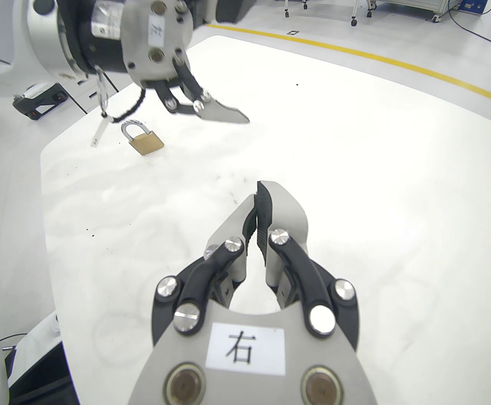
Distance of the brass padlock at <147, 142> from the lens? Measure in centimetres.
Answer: Approximately 30.5 cm
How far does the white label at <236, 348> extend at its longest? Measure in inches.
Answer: Approximately 0.9 in
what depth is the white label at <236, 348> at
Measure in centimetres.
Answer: Approximately 5.0 cm
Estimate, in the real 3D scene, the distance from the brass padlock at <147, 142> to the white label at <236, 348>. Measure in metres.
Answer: Approximately 0.334 m
